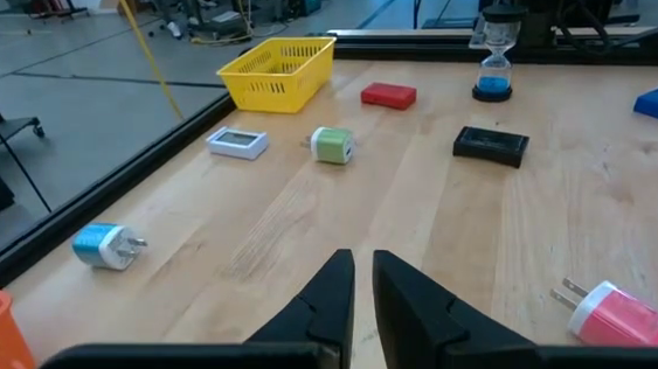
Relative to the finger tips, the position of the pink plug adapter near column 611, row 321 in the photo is lower.
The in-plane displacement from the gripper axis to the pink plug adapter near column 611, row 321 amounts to 0.133 metres to the right and 0.067 metres down.
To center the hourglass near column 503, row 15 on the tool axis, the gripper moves 0.183 metres to the right and 0.102 metres up.
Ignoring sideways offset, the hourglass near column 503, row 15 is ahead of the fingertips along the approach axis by 0.360 metres.
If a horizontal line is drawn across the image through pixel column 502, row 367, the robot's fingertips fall above it.
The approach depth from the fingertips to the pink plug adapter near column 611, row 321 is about 0.059 metres.
